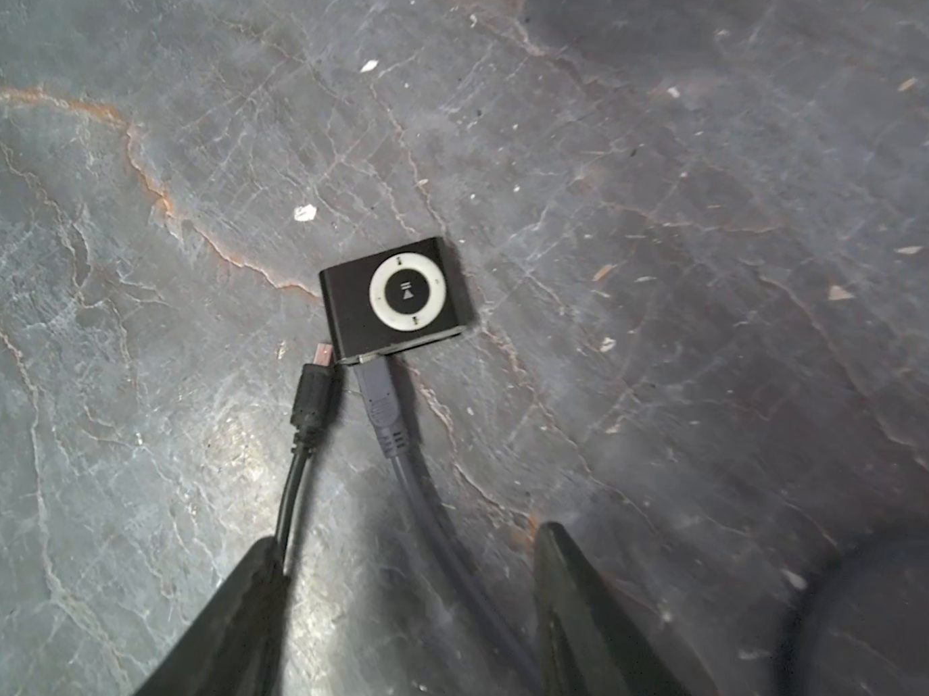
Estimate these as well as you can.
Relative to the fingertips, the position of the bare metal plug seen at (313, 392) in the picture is higher.
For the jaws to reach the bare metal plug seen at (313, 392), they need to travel 0.027 m left, 0.008 m up and 0.050 m forward.
